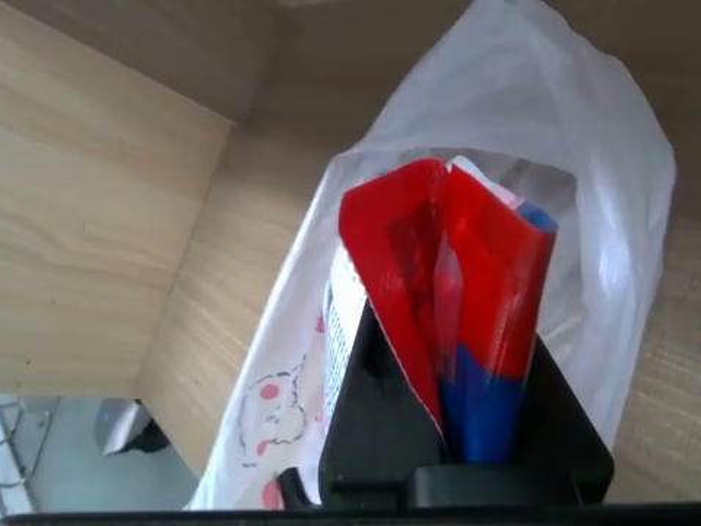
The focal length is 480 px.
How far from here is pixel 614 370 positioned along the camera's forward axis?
21.0 centimetres

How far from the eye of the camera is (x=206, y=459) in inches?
17.14

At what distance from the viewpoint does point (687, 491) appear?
0.194 m

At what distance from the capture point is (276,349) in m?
0.290

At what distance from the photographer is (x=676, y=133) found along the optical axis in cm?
22.6

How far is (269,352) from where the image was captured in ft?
0.949

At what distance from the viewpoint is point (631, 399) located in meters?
0.214

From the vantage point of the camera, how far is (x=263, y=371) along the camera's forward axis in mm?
291

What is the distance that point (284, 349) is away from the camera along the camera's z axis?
292 millimetres
